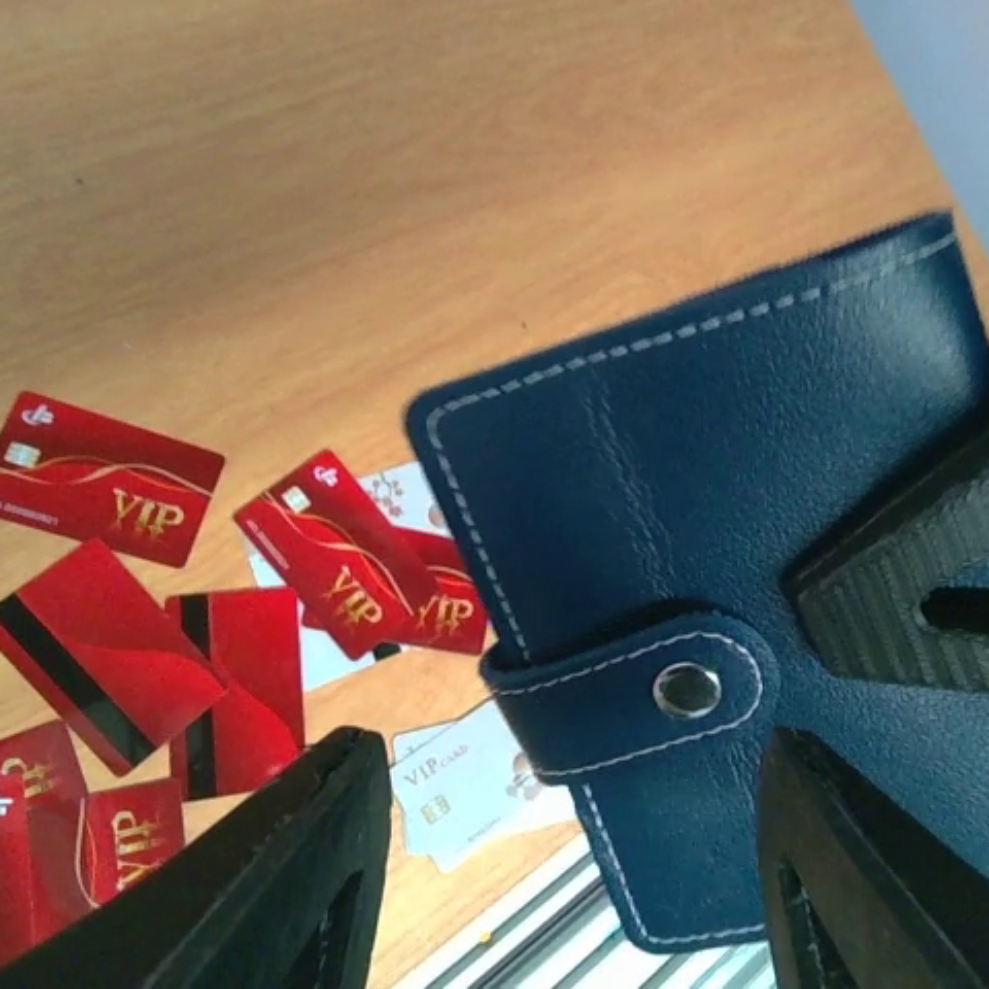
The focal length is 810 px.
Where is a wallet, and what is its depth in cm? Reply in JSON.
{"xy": [637, 479], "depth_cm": 10.9}
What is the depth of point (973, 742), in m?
0.113
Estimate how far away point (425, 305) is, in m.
0.411
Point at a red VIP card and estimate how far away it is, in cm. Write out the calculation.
Pixel: (83, 629)
Opposite edges: (35, 578), (173, 734)
Span in pixels = sqrt((173 - 35)^2 + (734 - 578)^2) = 208 px
True span ≈ 8.4 cm
Distance = focal length * true span / span in pixels = 810 * 8.4 / 208 = 32.7 cm
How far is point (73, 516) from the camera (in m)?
0.333
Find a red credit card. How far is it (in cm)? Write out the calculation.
Pixel: (73, 472)
Opposite edges: (77, 538), (116, 421)
Span in pixels = sqrt((116 - 77)^2 + (538 - 421)^2) = 123 px
True span ≈ 5.2 cm
Distance = focal length * true span / span in pixels = 810 * 5.2 / 123 = 34.2 cm
